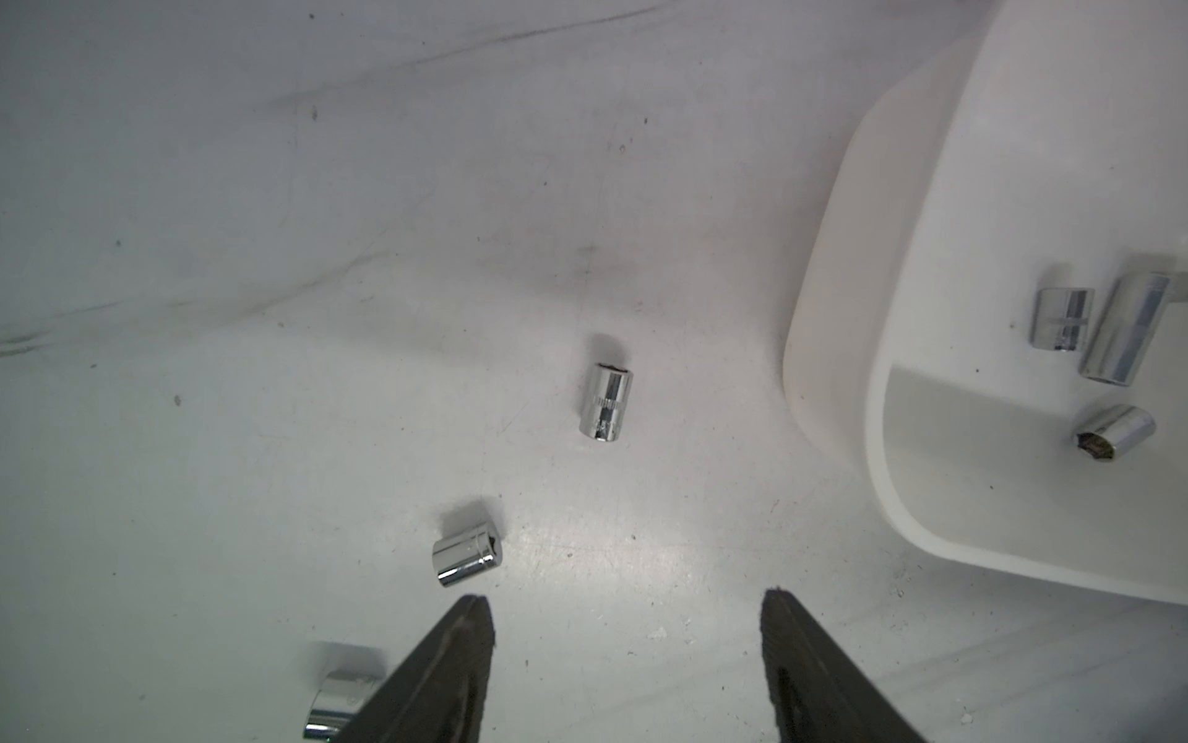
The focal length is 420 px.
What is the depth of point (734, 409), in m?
0.176
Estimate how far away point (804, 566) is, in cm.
20.0
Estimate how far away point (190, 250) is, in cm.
13.1
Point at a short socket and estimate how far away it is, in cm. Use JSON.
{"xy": [608, 388], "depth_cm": 15.3}
